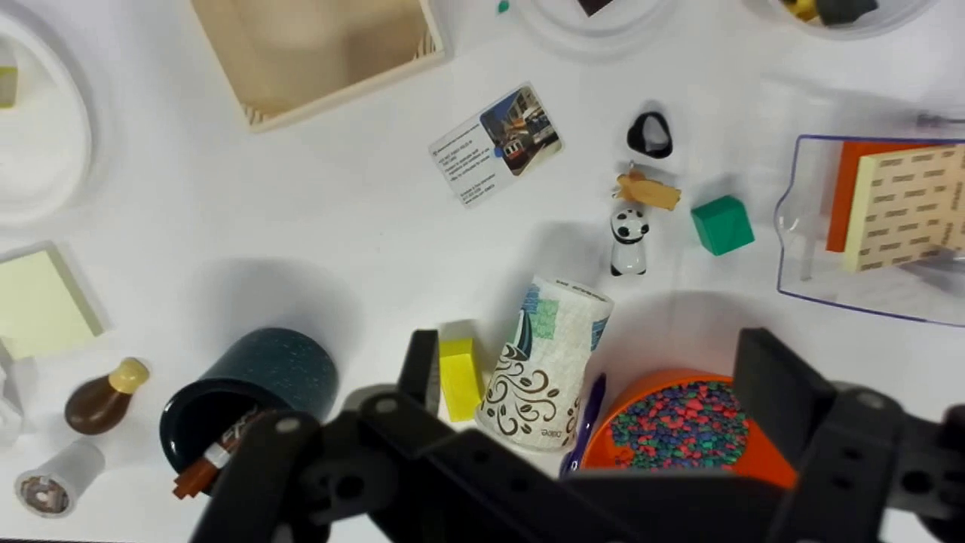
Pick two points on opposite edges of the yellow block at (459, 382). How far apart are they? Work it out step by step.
True size ~ 6.5 cm
Edge pixels: (453, 341), (466, 419)
Size in pixels = sqrt((466 - 453)**2 + (419 - 341)**2) = 79 px
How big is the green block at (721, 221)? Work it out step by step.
True size ~ 3.8 cm
Edge pixels: (713, 200), (732, 249)
Size in pixels = sqrt((732 - 713)**2 + (249 - 200)**2) = 53 px
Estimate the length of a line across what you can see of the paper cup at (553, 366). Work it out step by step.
True size ~ 5.9 cm
Edge pixels: (503, 349), (582, 376)
Size in pixels = sqrt((582 - 503)**2 + (376 - 349)**2) = 83 px
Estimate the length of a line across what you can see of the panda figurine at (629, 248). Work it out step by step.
True size ~ 5.0 cm
Edge pixels: (629, 274), (630, 208)
Size in pixels = sqrt((630 - 629)**2 + (274 - 208)**2) = 66 px
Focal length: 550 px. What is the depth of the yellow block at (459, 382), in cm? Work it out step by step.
Distance from the camera = focal length * true size / size in pixels = 550 * 6.5 / 79 = 45.3 cm
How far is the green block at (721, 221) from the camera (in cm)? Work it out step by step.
Distance from the camera = focal length * true size / size in pixels = 550 * 3.8 / 53 = 39.4 cm
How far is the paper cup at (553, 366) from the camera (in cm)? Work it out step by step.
Distance from the camera = focal length * true size / size in pixels = 550 * 5.9 / 83 = 39.1 cm
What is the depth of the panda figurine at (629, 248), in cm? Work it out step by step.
Distance from the camera = focal length * true size / size in pixels = 550 * 5.0 / 66 = 41.7 cm
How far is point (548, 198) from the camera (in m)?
0.413
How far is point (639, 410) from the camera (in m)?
0.459
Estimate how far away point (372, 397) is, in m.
0.116
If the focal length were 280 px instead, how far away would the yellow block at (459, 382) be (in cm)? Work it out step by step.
Distance from the camera = focal length * true size / size in pixels = 280 * 6.5 / 79 = 23.0 cm
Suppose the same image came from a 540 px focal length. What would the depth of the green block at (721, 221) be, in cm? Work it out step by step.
Distance from the camera = focal length * true size / size in pixels = 540 * 3.8 / 53 = 38.7 cm
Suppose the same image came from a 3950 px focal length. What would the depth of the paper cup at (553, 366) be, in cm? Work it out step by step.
Distance from the camera = focal length * true size / size in pixels = 3950 * 5.9 / 83 = 280.8 cm
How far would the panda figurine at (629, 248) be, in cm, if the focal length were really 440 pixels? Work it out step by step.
Distance from the camera = focal length * true size / size in pixels = 440 * 5.0 / 66 = 33.3 cm
